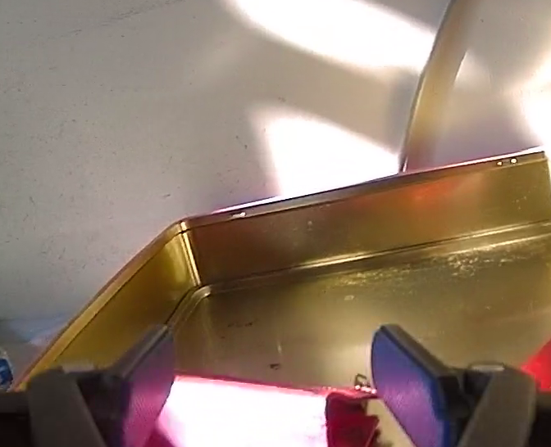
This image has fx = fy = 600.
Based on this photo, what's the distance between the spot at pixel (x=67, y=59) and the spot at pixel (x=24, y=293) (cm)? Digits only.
22.6
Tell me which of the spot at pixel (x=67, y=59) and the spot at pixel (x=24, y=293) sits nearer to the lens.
spot at pixel (x=67, y=59)
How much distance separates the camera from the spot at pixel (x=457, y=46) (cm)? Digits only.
41.9
